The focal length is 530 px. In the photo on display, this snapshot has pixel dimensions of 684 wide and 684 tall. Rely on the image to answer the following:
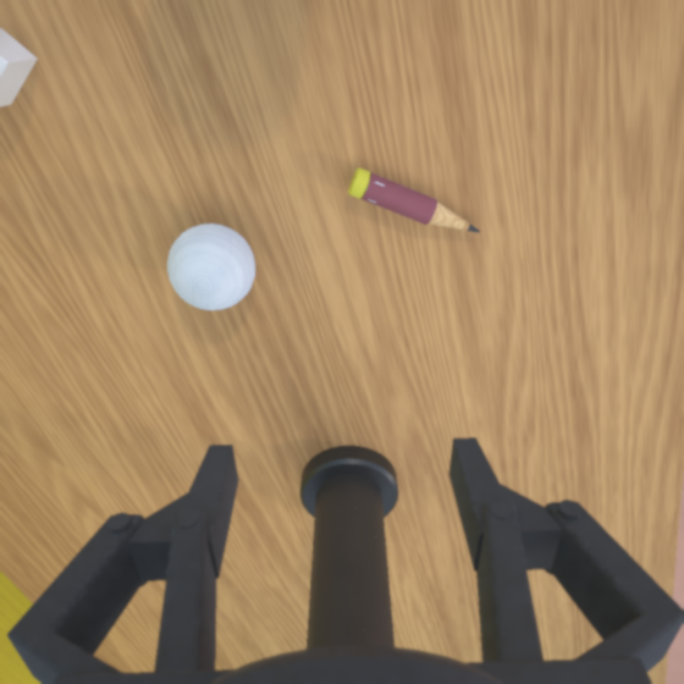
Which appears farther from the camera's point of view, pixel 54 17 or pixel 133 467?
pixel 133 467

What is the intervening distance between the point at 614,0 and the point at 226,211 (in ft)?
0.860

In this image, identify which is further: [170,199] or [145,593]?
[145,593]

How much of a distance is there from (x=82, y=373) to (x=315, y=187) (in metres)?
0.246

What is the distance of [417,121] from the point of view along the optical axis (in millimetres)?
332

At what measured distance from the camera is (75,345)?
419 millimetres

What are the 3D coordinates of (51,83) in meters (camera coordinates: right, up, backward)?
(-0.176, 0.156, -0.321)

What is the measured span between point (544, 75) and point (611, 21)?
4.3cm

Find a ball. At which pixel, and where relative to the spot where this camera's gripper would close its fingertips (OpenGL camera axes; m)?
(211,266), offset (-0.080, 0.078, -0.182)

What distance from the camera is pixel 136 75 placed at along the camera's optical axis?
1.045 feet

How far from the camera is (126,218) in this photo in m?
0.365

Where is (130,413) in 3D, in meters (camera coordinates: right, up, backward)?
(-0.182, -0.061, -0.455)

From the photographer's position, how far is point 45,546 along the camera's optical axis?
1.797 ft

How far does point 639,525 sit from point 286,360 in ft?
1.290

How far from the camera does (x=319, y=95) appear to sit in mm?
324

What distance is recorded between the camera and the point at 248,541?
543 millimetres

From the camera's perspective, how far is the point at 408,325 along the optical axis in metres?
0.409

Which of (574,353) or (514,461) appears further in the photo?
(514,461)

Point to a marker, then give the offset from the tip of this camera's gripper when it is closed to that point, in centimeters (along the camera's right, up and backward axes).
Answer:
[404, 200], offset (4.0, 12.3, -19.7)
